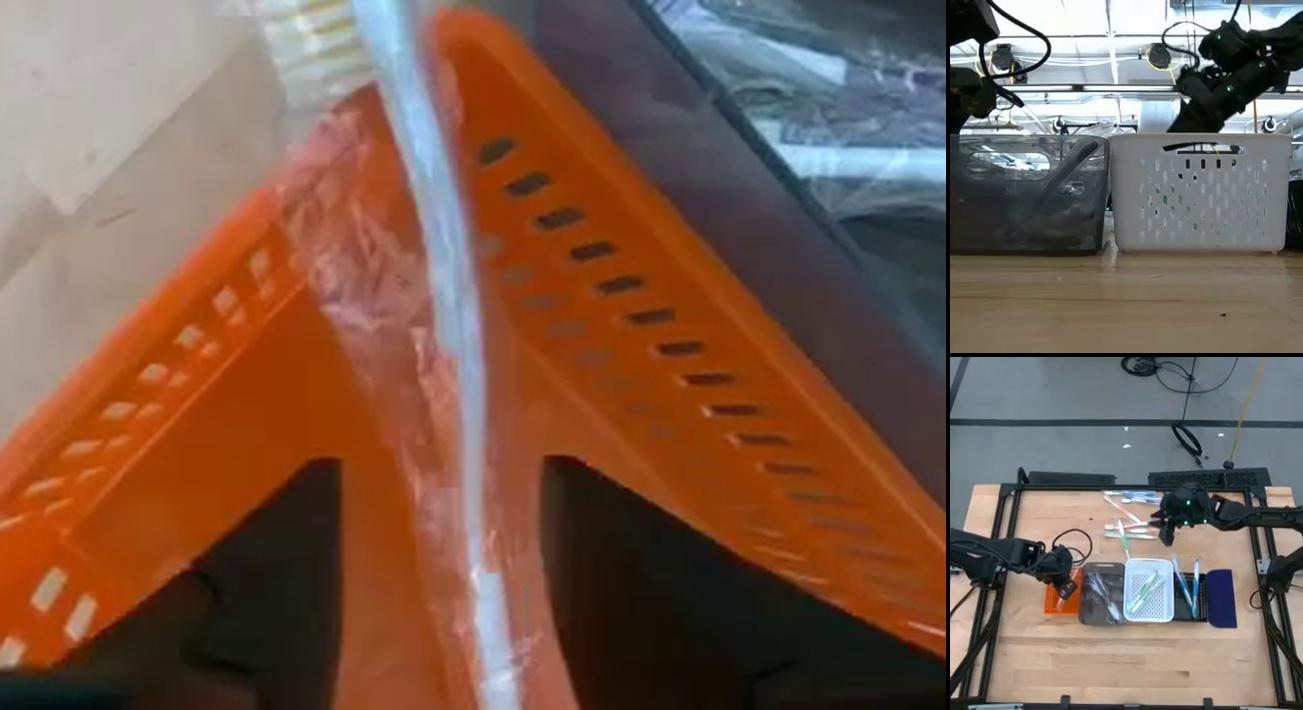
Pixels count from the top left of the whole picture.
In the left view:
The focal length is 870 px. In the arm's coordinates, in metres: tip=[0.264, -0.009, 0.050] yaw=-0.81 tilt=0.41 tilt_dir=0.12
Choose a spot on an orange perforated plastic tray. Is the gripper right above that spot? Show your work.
Orange perforated plastic tray: at (647, 381)
Spot straight below the gripper: (437, 486)
Gap right in the picture: about 0.046 m
Gap up in the picture: about 0.010 m
Picture right, in the arm's axes = (cos(yaw), sin(yaw)) = (cos(-0.81), sin(-0.81)) = (0.689, -0.724)
Picture up, in the arm's axes = (-sin(yaw), cos(yaw)) = (0.724, 0.689)
Move = gap right * picture right + gap up * picture up = 0.046 * (0.689, -0.724) + 0.010 * (0.724, 0.689) = (0.039, -0.026) m
Goal = tip + move = (0.264, -0.009) + (0.039, -0.026) = (0.303, -0.035) m
Length of the move = sqrt(0.039^2 + (-0.026)^2) = 0.047 m
Lined up (within 0.02 m)? 0.047 >= 0.02, so no
